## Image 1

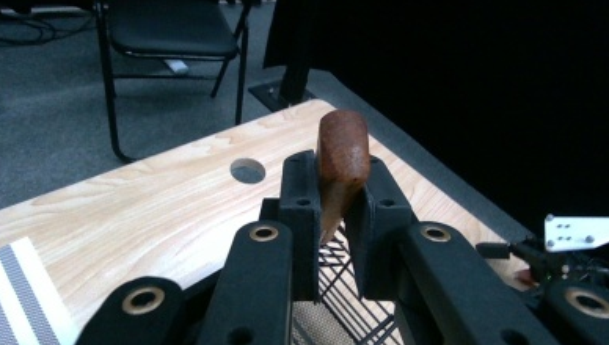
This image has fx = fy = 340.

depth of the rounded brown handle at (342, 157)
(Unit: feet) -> The rounded brown handle at (342, 157) sits about 0.3 feet away.
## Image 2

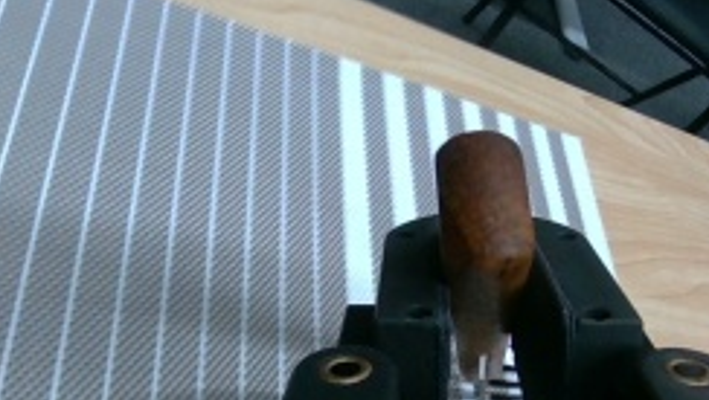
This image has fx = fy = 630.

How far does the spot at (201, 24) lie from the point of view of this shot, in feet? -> I'd say 0.9 feet.
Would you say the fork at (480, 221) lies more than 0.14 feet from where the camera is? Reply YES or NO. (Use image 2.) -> YES.
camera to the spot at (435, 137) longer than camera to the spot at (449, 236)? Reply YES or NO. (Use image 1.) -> YES.
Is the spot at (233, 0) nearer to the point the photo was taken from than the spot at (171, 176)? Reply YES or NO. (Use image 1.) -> NO.
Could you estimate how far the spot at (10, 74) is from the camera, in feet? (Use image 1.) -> The spot at (10, 74) sits about 4.3 feet away.
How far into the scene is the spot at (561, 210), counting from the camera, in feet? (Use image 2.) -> 1.0 feet, roughly.
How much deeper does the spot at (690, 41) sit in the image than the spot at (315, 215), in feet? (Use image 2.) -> Estimated 2.5 feet.
